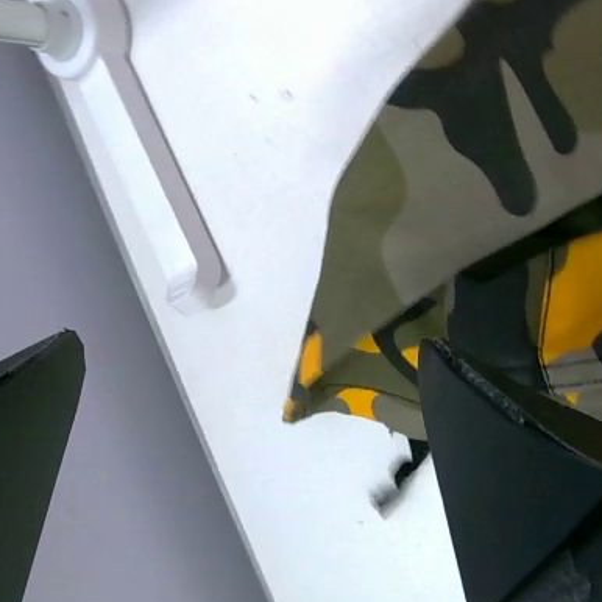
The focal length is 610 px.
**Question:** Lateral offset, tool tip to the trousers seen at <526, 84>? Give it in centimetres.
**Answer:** Right 9.8 cm.

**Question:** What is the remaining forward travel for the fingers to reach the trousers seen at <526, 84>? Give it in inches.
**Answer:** 4.6 in.

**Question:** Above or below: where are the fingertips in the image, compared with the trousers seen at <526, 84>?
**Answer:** Below.

